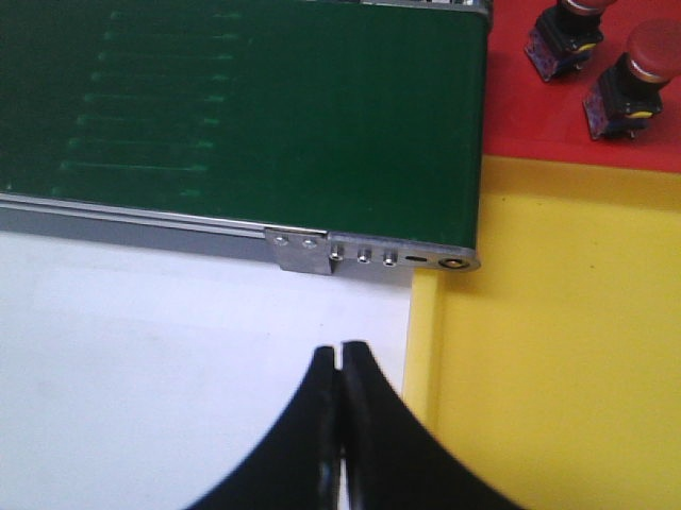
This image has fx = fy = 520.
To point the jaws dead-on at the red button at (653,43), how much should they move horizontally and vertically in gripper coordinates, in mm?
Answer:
Right 171 mm, up 72 mm
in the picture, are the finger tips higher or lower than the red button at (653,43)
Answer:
Lower
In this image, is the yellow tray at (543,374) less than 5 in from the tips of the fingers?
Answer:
No
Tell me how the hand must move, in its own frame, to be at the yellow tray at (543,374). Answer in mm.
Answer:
Right 116 mm, down 109 mm, forward 164 mm
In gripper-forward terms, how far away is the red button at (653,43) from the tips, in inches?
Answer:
8.5 in
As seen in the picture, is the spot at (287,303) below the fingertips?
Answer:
No
